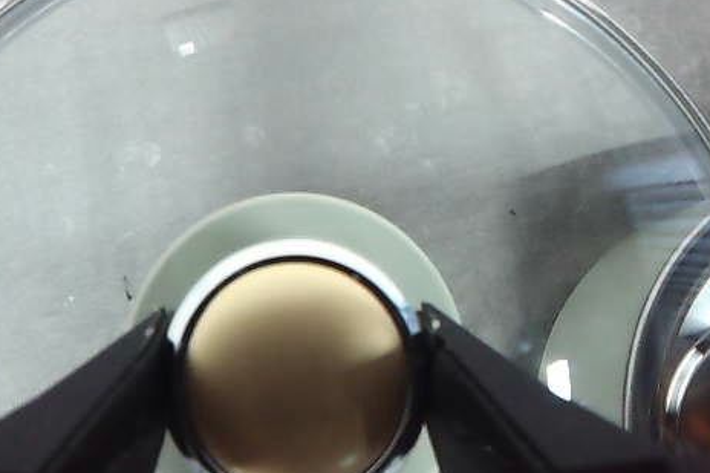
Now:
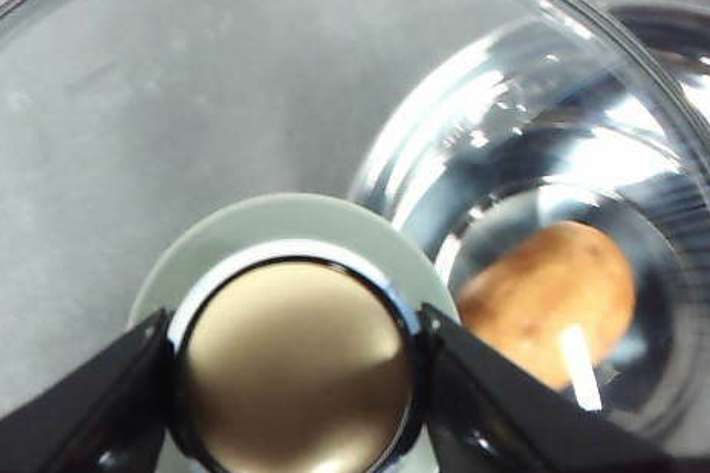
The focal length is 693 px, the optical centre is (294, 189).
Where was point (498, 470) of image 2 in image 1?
on the gripper
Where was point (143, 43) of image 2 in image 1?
[375, 101]
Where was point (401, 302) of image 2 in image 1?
moved
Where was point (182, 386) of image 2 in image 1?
on the gripper
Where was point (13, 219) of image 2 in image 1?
hidden
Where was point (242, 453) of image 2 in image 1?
moved
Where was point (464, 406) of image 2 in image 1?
on the gripper
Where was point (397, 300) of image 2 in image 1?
moved
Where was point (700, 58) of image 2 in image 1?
out of view
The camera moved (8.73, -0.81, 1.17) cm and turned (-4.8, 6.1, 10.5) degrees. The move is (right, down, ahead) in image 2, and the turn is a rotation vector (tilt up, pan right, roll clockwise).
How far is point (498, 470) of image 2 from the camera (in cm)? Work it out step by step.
In image 1: it moves with the camera, so can't triangulate
Depth ≈ 8.8 cm
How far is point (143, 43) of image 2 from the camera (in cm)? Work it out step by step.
In image 1: (375, 101)
Lens distortion: small
With the camera's turn undone = (375, 101) rotated by (4.8, -6.1, -10.5) degrees = (279, 35)
Shift in x = 279 - 143 = 136 px
Pixels from centre = 279 - 294 = -15 px
Depth = (focal length * move right - pixels from centre * move ahead) / shift = (693 * 8.73 - (-15) * 1.17) / 136 = (6049.89 - (-17.55)) / 136 = 6067.44 / 136 = 44.6 cm
